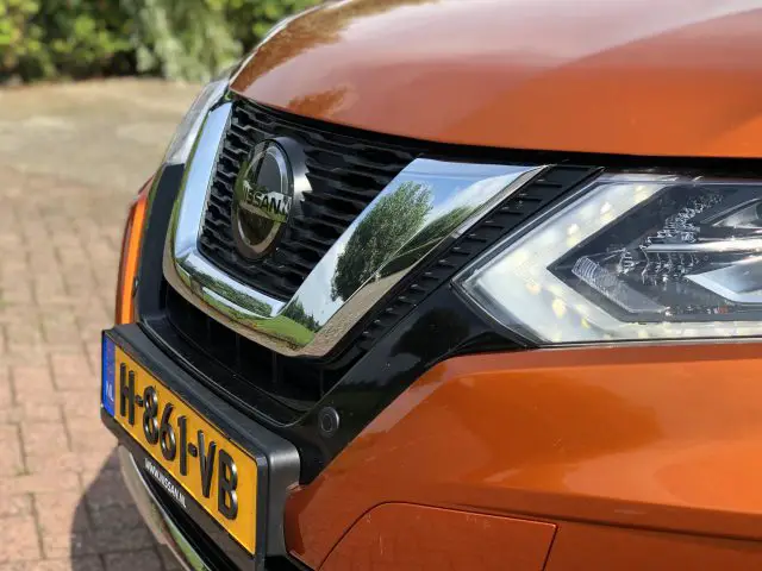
nearer of the headlight lens at [195, 120] and the license plate holder	The license plate holder.
the chrome trim strip at [353, 253] depth from viewpoint	183 centimeters.
dist the front grille at [320, 207] to the chrome trim strip at [353, 253]	11 centimeters.
real distance the license plate holder at [213, 430] to the yellow license plate at [187, 450]	10 centimeters.
the yellow license plate depth from viewpoint	202 centimeters.
